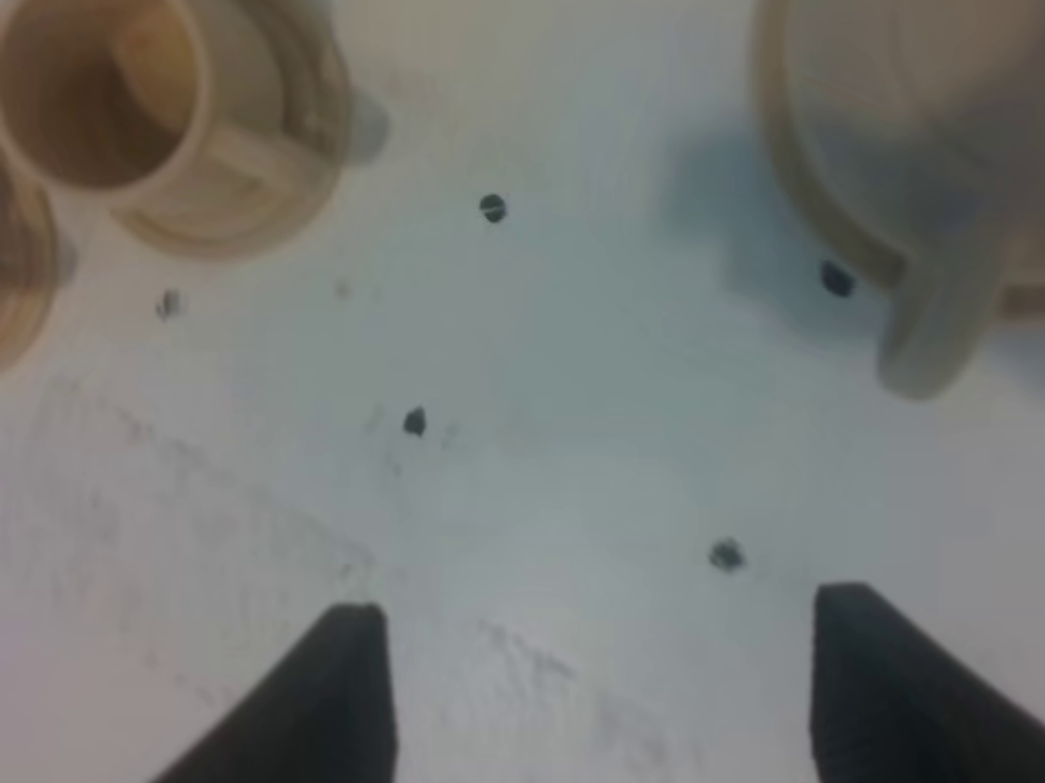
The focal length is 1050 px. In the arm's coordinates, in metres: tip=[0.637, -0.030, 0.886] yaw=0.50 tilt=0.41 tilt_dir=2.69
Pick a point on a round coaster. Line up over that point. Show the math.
Round coaster: at (266, 219)
Spot straight below the gripper: (682, 467)
Error right in the picture ≈ -0.101 m
Error up in the picture ≈ 0.057 m
Picture right, in the arm's axes = (cos(yaw), sin(yaw)) = (cos(0.50), sin(0.50)) = (0.878, 0.479)
Picture up, in the arm's axes = (-sin(yaw), cos(yaw)) = (-0.479, 0.878)
Move = error right × picture right + error up × picture up = -0.101 × (0.878, 0.479) + 0.057 × (-0.479, 0.878) = (-0.116, 0.002) m
Target = tip + move = (0.637, -0.030) + (-0.116, 0.002) = (0.521, -0.028) m
Length of the move = √((-0.116)² + 0.002²) = 0.116 m
Lined up already (within 0.02 m)? 0.116 ≥ 0.02, so no
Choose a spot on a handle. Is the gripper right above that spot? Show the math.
Handle: at (278, 162)
Spot straight below the gripper: (682, 467)
Error right in the picture ≈ -0.090 m
Error up in the picture ≈ 0.069 m
Picture right, in the arm's axes = (cos(yaw), sin(yaw)) = (cos(0.50), sin(0.50)) = (0.878, 0.479)
Picture up, in the arm's axes = (-sin(yaw), cos(yaw)) = (-0.479, 0.878)
Move = error right × picture right + error up × picture up = -0.090 × (0.878, 0.479) + 0.069 × (-0.479, 0.878) = (-0.112, 0.017) m
Target = tip + move = (0.637, -0.030) + (-0.112, 0.017) = (0.525, -0.013) m
Length of the move = √((-0.112)² + 0.017²) = 0.113 m
Lined up (within 0.02 m)? 0.113 ≥ 0.02, so no
